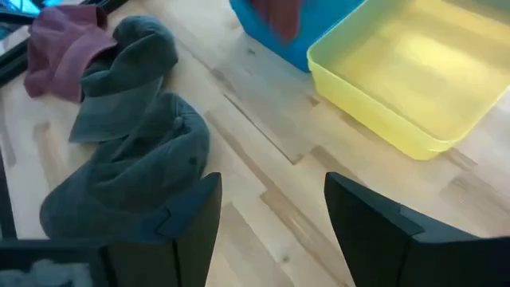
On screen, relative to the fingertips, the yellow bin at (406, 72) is higher.
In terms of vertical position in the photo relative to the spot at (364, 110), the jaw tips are further down.
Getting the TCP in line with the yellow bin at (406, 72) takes 194 mm to the right and 24 mm up.
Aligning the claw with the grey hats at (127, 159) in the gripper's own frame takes 178 mm to the left and 82 mm down.
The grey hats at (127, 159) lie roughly 291 mm from the fingertips.
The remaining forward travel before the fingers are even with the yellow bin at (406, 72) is 264 mm.
